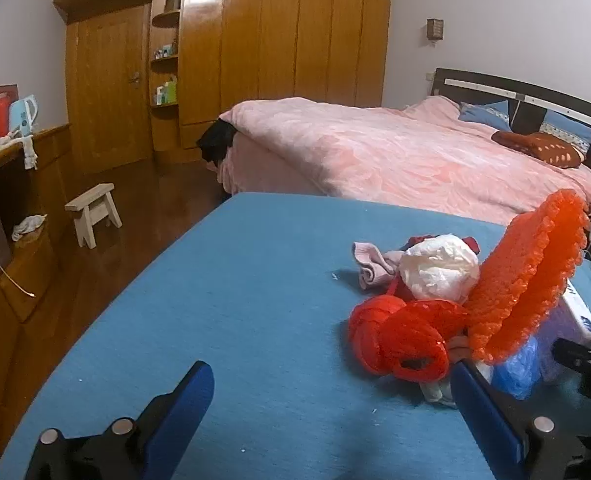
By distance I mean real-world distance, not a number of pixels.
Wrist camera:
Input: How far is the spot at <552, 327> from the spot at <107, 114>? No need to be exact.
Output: About 363 cm apart.
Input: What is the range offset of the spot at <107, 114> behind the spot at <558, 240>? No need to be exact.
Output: 250 cm, approximately.
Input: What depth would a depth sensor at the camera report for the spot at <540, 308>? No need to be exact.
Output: Looks like 9 cm.
